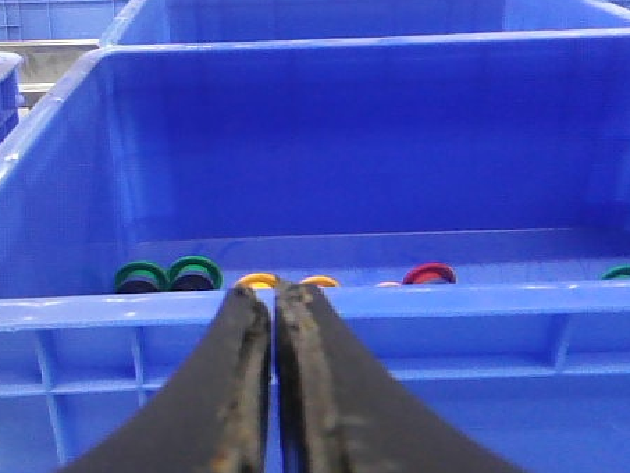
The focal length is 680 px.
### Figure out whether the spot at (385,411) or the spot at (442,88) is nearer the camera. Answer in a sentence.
It's the spot at (385,411).

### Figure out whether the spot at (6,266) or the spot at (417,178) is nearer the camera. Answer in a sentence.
It's the spot at (6,266).

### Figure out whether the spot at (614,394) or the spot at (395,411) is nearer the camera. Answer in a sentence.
It's the spot at (395,411).

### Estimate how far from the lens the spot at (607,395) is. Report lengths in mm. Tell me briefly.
243mm from the camera.

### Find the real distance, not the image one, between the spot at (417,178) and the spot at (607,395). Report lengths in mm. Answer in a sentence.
I'd say 309mm.

